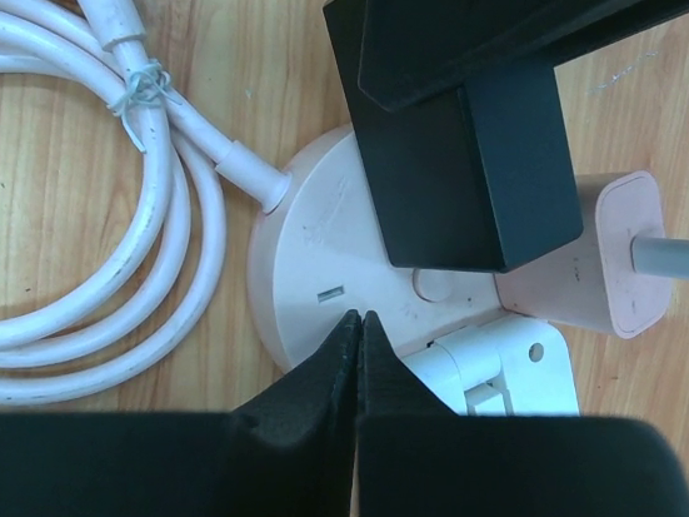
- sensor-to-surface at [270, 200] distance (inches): 5.8
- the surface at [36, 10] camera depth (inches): 5.3
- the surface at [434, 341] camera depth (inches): 6.2
